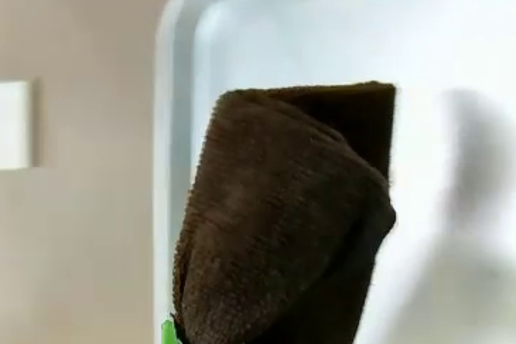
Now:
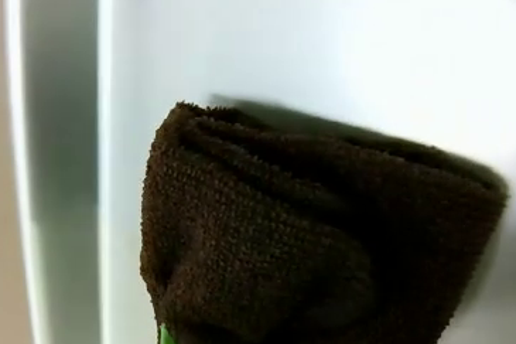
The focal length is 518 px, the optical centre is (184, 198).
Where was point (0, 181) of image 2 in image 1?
[152, 174]
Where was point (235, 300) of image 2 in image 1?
moved
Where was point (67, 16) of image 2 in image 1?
[188, 71]
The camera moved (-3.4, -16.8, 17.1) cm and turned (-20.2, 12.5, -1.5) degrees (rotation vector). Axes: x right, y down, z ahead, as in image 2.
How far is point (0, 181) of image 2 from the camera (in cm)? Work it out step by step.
Same point in image 1: (152, 174)
Lens distortion: too large to triangulate
Estimated depth ≈ 22.8 cm
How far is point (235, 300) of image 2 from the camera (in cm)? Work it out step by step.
Same point in image 1: it moved, so can't triangulate
Estimated depth ≈ 11.8 cm
